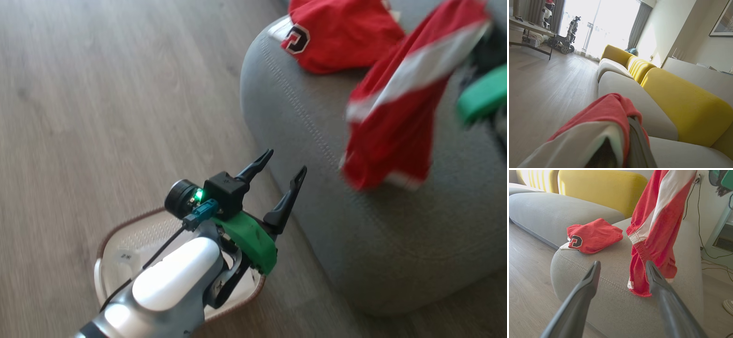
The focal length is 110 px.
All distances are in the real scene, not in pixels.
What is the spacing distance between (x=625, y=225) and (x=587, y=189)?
2.872 ft

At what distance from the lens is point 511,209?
112.9 cm

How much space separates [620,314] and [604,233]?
10.81 inches

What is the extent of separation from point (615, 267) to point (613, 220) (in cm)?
66.8

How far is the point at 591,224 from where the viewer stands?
1.420ft

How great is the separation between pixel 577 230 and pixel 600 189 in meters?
0.958

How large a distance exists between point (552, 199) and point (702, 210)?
152.7cm

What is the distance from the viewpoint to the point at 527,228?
110.8cm

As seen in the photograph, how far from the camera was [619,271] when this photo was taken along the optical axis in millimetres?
369

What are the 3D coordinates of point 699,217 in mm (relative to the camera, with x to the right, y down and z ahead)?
(896, -413, 1228)

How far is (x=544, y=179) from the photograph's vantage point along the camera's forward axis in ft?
5.118

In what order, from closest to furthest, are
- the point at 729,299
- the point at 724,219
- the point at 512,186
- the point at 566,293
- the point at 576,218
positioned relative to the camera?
the point at 566,293 < the point at 576,218 < the point at 729,299 < the point at 724,219 < the point at 512,186

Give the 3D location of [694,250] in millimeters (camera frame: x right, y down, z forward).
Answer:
(372, -17, 558)

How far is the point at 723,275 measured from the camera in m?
1.081

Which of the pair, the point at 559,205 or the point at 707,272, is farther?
the point at 707,272

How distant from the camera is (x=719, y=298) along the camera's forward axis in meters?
0.849

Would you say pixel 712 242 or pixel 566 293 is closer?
pixel 566 293

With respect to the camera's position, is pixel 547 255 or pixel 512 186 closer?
pixel 547 255

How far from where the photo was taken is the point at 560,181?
142.1 centimetres

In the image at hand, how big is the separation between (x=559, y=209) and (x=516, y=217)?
64.4 centimetres

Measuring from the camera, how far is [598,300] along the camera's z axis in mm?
368

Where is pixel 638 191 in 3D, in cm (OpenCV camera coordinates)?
(16.1, -59.4, 104.9)

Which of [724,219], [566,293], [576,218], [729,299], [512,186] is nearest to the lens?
[566,293]
